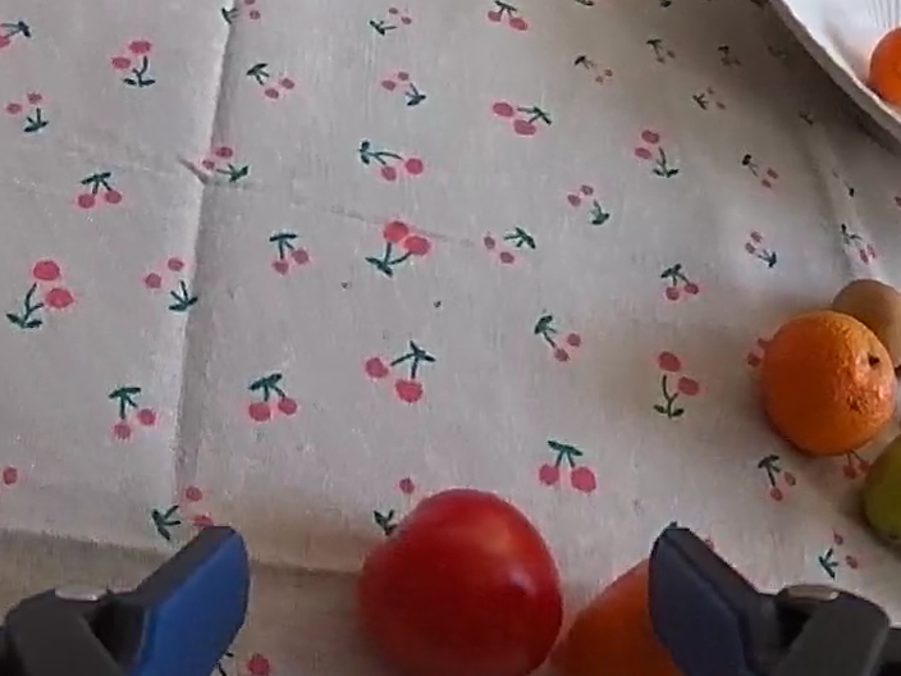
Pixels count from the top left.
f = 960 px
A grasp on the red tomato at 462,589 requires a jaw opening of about 0.038 metres.
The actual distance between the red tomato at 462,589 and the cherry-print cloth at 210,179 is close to 0.126 metres.
